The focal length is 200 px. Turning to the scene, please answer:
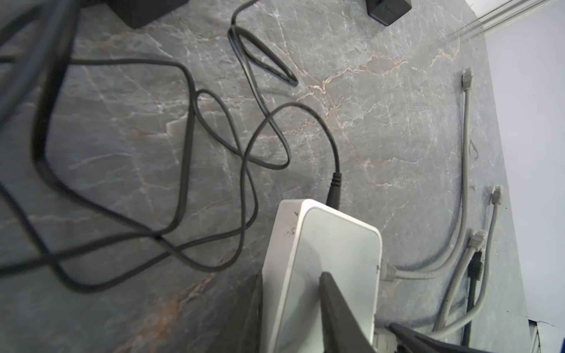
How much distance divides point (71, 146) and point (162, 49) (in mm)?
52

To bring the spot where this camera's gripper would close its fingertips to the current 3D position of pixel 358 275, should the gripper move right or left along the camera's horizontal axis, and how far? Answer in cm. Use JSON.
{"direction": "right", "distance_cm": 4.1}

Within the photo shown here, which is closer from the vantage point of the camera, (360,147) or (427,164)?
(360,147)

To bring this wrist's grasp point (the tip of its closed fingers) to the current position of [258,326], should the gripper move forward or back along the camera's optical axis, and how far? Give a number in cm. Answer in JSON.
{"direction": "back", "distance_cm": 2.8}

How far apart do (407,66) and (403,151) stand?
9.8 centimetres

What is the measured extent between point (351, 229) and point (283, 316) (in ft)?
0.177

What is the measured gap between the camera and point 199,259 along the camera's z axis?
90mm

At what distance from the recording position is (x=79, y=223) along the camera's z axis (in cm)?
7.0

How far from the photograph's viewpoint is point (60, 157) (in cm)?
6.9

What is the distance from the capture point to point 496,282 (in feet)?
1.105

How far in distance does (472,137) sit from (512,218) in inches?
10.69

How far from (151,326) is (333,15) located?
21.5 centimetres

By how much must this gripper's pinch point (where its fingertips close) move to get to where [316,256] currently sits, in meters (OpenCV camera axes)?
(0.016, -0.013, 0.002)

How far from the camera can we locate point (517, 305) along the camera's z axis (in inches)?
15.81

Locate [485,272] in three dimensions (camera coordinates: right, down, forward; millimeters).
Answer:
(284, 131, 282)

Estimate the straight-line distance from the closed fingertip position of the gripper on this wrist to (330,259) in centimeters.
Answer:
2.6

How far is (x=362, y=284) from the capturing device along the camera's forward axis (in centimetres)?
11.1

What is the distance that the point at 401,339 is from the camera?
0.437 ft

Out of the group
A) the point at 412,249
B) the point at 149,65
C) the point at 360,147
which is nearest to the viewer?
the point at 149,65

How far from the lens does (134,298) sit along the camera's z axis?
0.251 feet

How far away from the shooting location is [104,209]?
0.241 feet

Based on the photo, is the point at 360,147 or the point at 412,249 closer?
the point at 360,147

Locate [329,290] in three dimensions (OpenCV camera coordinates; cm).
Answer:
(1.8, 4.5, 8.2)

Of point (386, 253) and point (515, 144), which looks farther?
point (515, 144)

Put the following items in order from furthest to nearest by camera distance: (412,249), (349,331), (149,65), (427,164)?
(427,164) > (412,249) > (149,65) > (349,331)

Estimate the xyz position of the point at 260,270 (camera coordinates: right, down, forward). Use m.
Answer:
(-0.013, 0.048, 0.105)

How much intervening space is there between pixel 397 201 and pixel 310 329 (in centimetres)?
14.1
